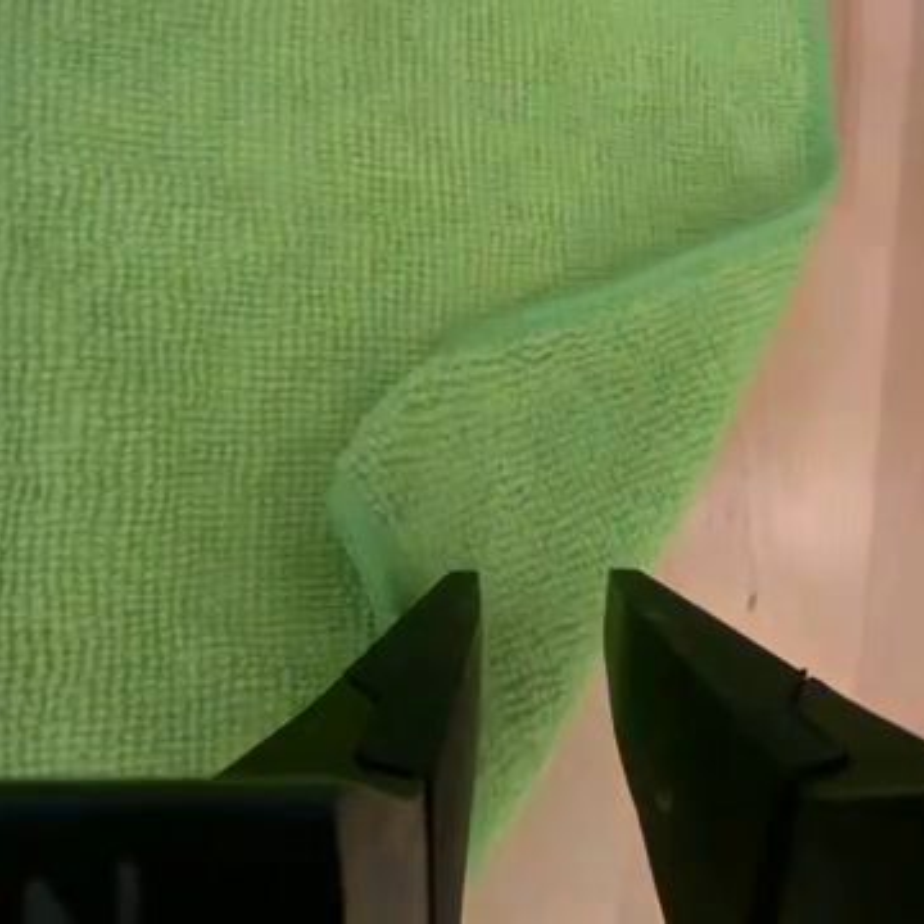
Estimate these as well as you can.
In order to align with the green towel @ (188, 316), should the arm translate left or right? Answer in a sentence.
To grasp the green towel @ (188, 316), the jaws have to slide left.

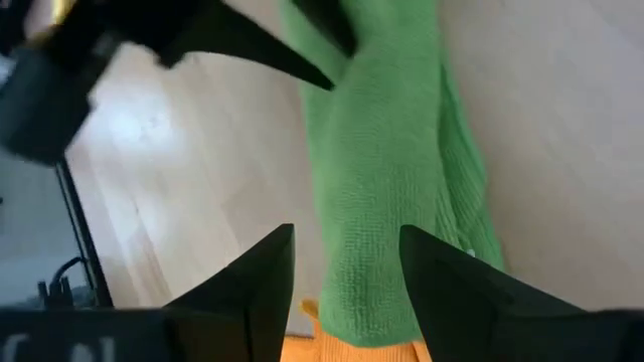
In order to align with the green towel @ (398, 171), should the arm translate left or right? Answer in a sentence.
To grasp the green towel @ (398, 171), the jaws have to slide right.

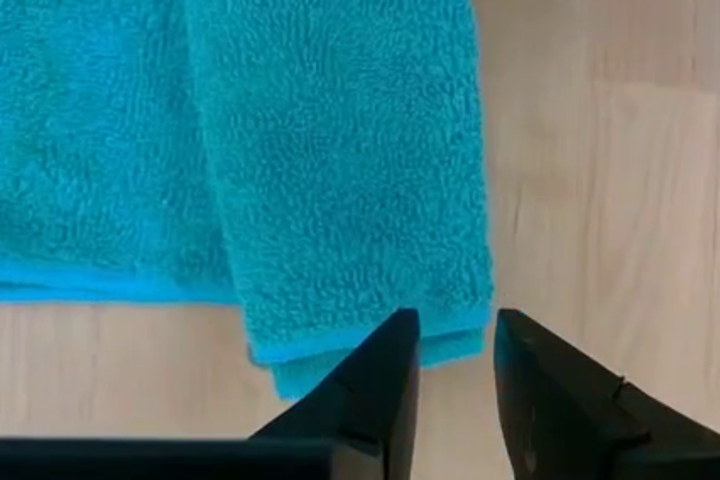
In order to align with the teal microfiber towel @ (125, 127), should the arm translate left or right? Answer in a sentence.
To grasp the teal microfiber towel @ (125, 127), the jaws have to slide left.

